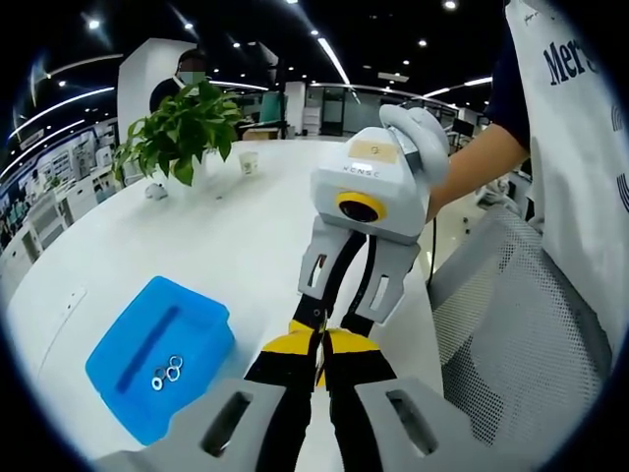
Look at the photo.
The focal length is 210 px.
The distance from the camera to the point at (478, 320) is 184 millimeters.
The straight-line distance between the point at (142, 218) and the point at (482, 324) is 739 millimeters.
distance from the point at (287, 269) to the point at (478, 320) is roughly 276 millimeters
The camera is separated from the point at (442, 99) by 4310 millimeters.
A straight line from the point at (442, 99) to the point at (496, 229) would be 6720 millimeters long.
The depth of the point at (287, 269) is 306 millimeters.
